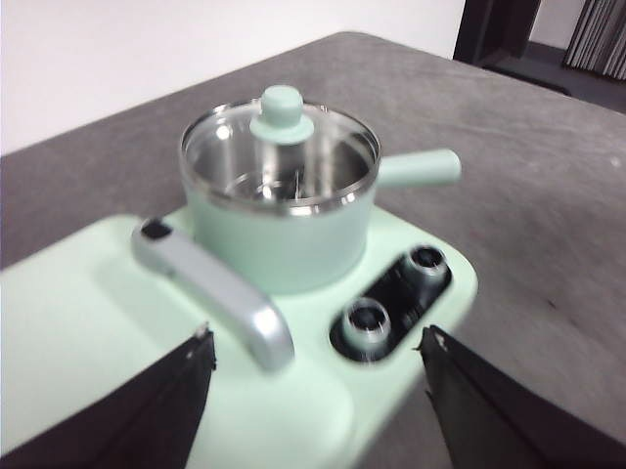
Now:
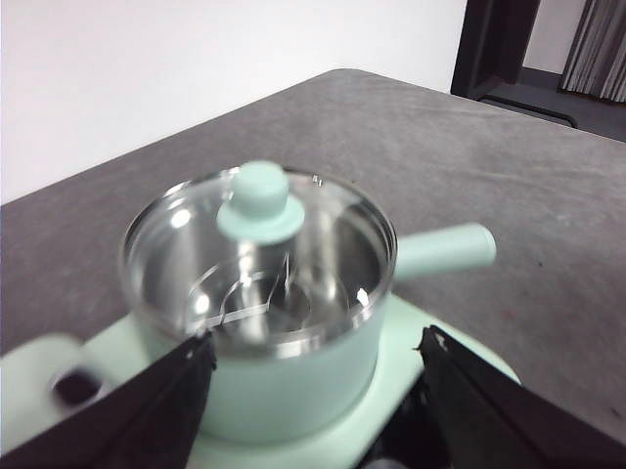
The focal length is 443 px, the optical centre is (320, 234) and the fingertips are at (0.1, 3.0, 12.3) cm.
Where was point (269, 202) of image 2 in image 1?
[289, 113]
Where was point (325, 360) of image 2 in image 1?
[323, 222]
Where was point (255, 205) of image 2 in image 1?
[278, 115]
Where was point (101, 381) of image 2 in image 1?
[172, 228]
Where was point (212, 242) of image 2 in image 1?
[244, 156]
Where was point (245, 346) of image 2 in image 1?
[267, 207]
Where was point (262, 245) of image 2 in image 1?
[282, 148]
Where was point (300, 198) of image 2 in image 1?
[311, 117]
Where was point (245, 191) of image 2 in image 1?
[271, 104]
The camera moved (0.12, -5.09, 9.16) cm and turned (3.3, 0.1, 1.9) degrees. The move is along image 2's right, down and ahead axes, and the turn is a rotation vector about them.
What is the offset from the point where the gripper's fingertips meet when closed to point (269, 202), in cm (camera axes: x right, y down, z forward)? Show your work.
Match in image 1: (289, 113)
Lens distortion: small
Without the rotation = (289, 113) rotated by (-3.3, -0.1, -1.9) degrees = (285, 141)
Disparity in y = 141 - 202 = -61 px
Pixels from centre = 141 - 234 = -93 px
Depth = (focal length · move down - pixels from centre · move ahead) / disparity = (443 · (-5.09) - (-93) · 9.16) / (-61) = (-2254.87 - (-851.88)) / (-61) = -1402.99 / (-61) = 23.0 cm
Right of the camera = (x - centre x) · depth / focal length = (269 - 320) · 23.0 / 443 = -2.6 cm
Down from the camera = (y - centre y) · depth / focal length = (202 - 234) · 23.0 / 443 = -1.7 cm
Offset = (right, down, depth) - fingertips = (-2.6, -1.7, 23.0) - (0.1, 3.0, 12.3) = (-2.7, -4.7, 10.7) cm
Would the fingertips close on that exact spot? no
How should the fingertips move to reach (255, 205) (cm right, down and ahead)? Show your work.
Match in image 1: (278, 115)
Lens distortion: small
Without the rotation = (278, 115) rotated by (-3.3, -0.1, -1.9) degrees = (274, 143)
Disparity in y = 143 - 205 = -62 px
Pixels from centre = 143 - 234 = -91 px
Depth = (focal length · move down - pixels from centre · move ahead) / disparity = (443 · (-5.09) - (-91) · 9.16) / (-62) = (-2254.87 - (-833.56)) / (-62) = -1421.31 / (-62) = 22.9 cm
Right of the camera = (x - centre x) · depth / focal length = (255 - 320) · 22.9 / 443 = -3.4 cm
Down from the camera = (y - centre y) · depth / focal length = (205 - 234) · 22.9 / 443 = -1.5 cm
Offset = (right, down, depth) - fingertips = (-3.4, -1.5, 22.9) - (0.1, 3.0, 12.3) = (-3.5, -4.5, 10.6) cm
Would the fingertips close on that exact spot? no
